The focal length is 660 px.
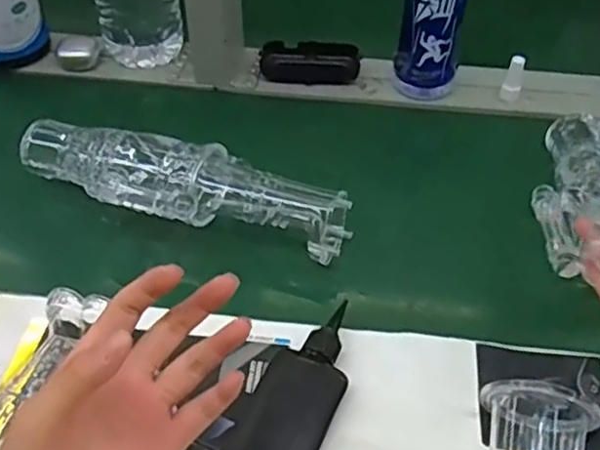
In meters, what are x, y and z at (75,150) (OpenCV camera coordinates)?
(-0.193, -0.064, 0.571)

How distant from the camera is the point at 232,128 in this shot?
79.1 centimetres

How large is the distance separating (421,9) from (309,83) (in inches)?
6.03

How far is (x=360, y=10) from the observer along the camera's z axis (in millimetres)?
1040

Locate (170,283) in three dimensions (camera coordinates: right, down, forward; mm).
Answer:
(-66, 30, 337)

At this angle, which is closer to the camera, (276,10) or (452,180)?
(452,180)

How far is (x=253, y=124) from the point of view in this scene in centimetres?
78.4

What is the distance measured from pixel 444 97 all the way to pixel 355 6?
39.4 cm

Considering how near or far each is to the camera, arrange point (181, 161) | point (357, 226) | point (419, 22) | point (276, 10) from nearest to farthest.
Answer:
point (181, 161), point (419, 22), point (357, 226), point (276, 10)

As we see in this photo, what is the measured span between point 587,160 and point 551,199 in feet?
0.17

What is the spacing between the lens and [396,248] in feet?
2.27

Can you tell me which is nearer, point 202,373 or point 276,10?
point 202,373

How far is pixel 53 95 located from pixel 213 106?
0.639 feet

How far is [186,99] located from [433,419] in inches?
18.93

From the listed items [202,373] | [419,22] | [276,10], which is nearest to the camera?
[202,373]

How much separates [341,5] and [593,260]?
0.72m

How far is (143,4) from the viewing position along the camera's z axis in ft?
2.39

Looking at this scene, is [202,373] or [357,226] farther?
[357,226]

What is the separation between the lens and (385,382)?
466mm

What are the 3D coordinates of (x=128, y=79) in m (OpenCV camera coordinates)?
(-0.196, -0.167, 0.754)

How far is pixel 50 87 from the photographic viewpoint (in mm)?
790

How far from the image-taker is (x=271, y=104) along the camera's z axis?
0.77m

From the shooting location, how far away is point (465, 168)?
68.2 centimetres
